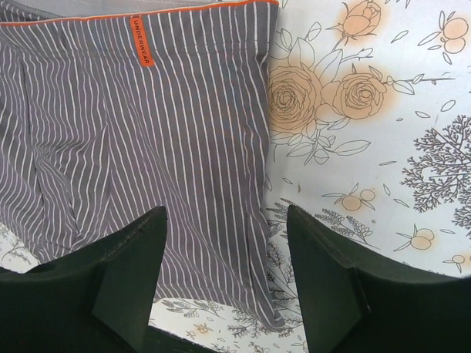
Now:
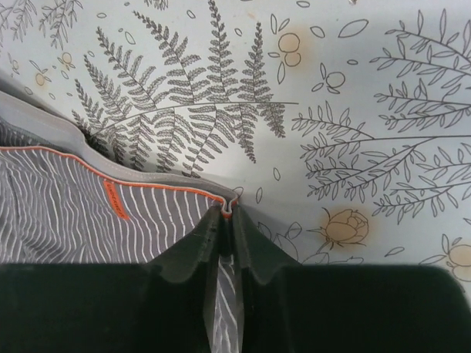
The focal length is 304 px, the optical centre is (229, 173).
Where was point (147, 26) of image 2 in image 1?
out of view
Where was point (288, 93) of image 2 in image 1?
out of view
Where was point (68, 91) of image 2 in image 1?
out of view
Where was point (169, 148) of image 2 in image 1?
out of view
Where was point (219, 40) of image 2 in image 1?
out of view
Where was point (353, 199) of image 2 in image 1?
out of view
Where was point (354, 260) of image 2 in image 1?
[364, 52]
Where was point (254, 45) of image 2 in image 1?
out of view
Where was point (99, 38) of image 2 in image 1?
out of view
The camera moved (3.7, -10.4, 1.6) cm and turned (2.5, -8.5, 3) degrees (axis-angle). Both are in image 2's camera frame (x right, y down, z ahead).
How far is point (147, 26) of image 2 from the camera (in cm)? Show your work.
Same point in image 1: out of view, so can't triangulate
Depth by eye: about 15.1 cm
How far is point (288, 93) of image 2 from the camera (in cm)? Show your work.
Same point in image 1: out of view, so can't triangulate
Depth by eye: about 13.0 cm
